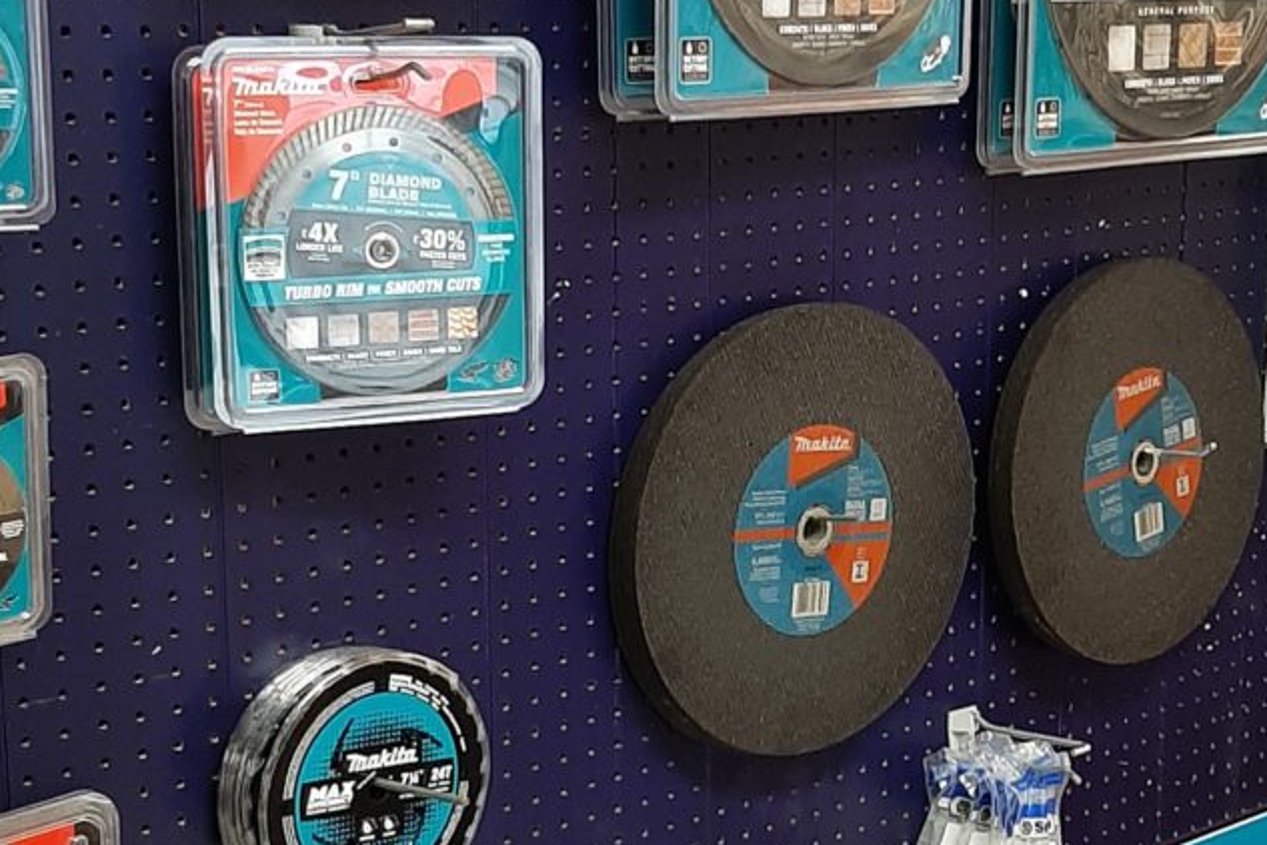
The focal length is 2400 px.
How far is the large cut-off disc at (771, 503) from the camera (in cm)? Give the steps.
Opposite edges: (796, 304), (796, 760)
Actual size ≈ 35.3 cm
Size in the image = 760 - 304 = 456 px
Distance = focal length · actual size / size in the image = 2400 · 35.3 / 456 = 185.8 cm
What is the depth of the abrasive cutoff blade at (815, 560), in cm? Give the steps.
Opposite edges: (792, 305), (792, 759)
Actual size ≈ 35.1 cm
Size in the image = 759 - 305 = 454 px
Distance = focal length · actual size / size in the image = 2400 · 35.1 / 454 = 185.6 cm
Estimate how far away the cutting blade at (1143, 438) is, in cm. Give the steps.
Opposite edges: (1130, 258), (1130, 668)
Actual size ≈ 36.1 cm
Size in the image = 668 - 258 = 410 px
Distance = focal length · actual size / size in the image = 2400 · 36.1 / 410 = 211.3 cm
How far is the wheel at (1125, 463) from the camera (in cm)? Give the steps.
Opposite edges: (1125, 258), (1125, 668)
Actual size ≈ 36.0 cm
Size in the image = 668 - 258 = 410 px
Distance = focal length · actual size / size in the image = 2400 · 36.0 / 410 = 210.7 cm
